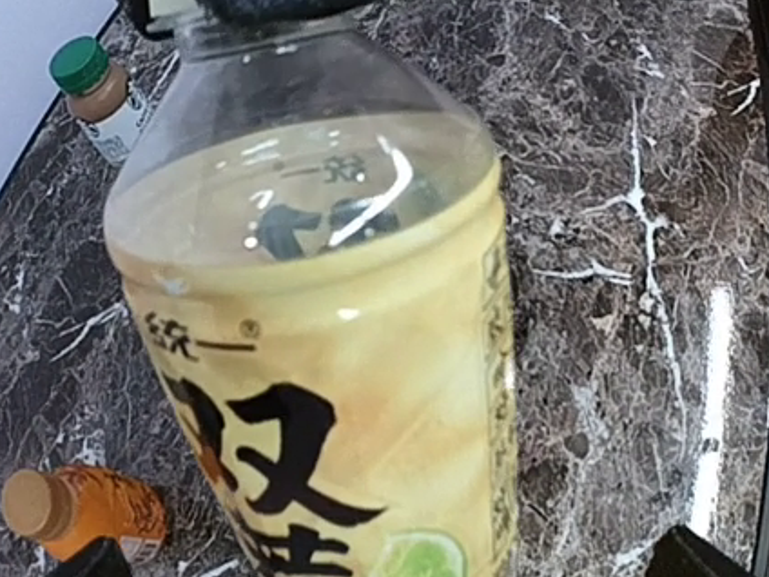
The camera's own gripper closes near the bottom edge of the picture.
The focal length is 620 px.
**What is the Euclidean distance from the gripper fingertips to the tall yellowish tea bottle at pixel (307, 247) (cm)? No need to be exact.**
Approximately 6 centimetres.

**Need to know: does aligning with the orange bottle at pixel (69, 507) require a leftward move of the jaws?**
Yes.

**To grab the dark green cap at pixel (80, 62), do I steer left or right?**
Left.

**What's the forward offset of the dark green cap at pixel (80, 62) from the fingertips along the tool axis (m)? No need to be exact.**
Approximately 0.32 metres.

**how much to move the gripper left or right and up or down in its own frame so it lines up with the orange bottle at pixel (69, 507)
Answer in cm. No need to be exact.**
Left: 17 centimetres, down: 17 centimetres.

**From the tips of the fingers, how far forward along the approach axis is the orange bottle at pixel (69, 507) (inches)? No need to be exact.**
Approximately 6 inches.

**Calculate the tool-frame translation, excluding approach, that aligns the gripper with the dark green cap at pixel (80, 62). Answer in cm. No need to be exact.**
Left: 20 centimetres, up: 5 centimetres.

